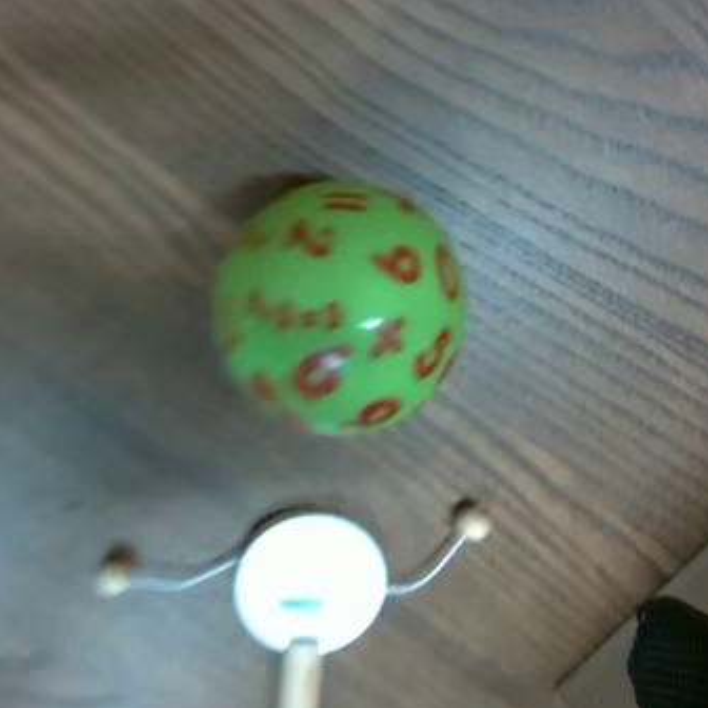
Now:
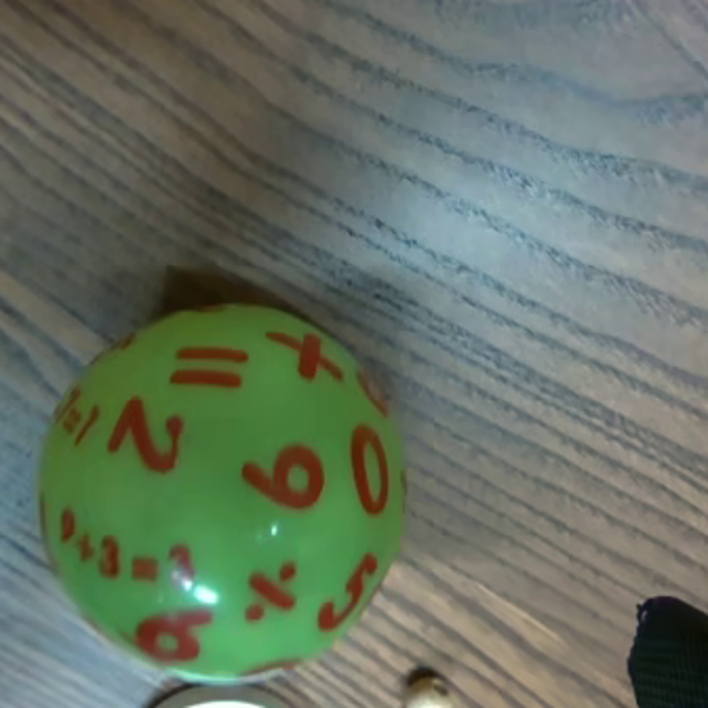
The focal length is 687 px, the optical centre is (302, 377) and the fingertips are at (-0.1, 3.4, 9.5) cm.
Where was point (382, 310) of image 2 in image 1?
[440, 209]
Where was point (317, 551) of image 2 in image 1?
[417, 313]
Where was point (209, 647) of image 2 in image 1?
[344, 382]
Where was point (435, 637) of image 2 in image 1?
[477, 474]
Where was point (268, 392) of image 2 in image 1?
[384, 215]
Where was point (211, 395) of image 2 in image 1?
[350, 214]
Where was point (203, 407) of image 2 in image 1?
[345, 221]
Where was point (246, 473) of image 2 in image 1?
[374, 258]
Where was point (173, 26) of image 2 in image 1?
[300, 1]
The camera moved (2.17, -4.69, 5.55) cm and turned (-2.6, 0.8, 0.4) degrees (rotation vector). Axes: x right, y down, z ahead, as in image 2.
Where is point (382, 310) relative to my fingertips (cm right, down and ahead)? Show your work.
Match in image 1: (440, 209)
Lens distortion: small
Without the rotation = (440, 209) rotated by (2.6, -0.8, -0.4) degrees = (430, 175)
Parallax in y = 175 − 310 = -135 px
Pixels from centre = 175 − 377 = -202 px
Depth = (focal length × move down − pixels from centre × move ahead) / parallax = (687 × (-4.69) − (-202) × 5.55) / (-135) = (-3222.03 − (-1121.1)) / (-135) = -2100.93 / (-135) = 15.6 cm
Right of the camera = (x − centre x) × depth / focal length = (382 − 302) × 15.6 / 687 = 1.8 cm
Down from the camera = (y − centre y) × depth / focal length = (310 − 377) × 15.6 / 687 = -1.5 cm
From the fingertips = (right, down, depth) − fingertips = (1.8, -1.5, 15.6) − (-0.1, 3.4, 9.5) = (1.9, -4.9, 6.1) cm
Is that point where the fingertips would close? no
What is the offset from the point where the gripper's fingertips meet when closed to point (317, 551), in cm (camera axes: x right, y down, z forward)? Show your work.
Match in image 1: (417, 313)
Lens distortion: small
Without the rotation = (417, 313) rotated by (2.6, -0.8, -0.4) degrees = (407, 281)
Parallax in y = 281 − 551 = -270 px
Pixels from centre = 281 − 377 = -96 px
Depth = (focal length × move down − pixels from centre × move ahead) / parallax = (687 × (-4.69) − (-96) × 5.55) / (-270) = (-3222.03 − (-532.8)) / (-270) = -2689.23 / (-270) = 10.0 cm
Right of the camera = (x − centre x) × depth / focal length = (317 − 302) × 10.0 / 687 = 0.2 cm
Down from the camera = (y − centre y) × depth / focal length = (551 − 377) × 10.0 / 687 = 2.5 cm
From the fingertips = (right, down, depth) − fingertips = (0.2, 2.5, 10.0) − (-0.1, 3.4, 9.5) = (0.3, -0.9, 0.5) cm
Is that point where the fingertips would close? maybe
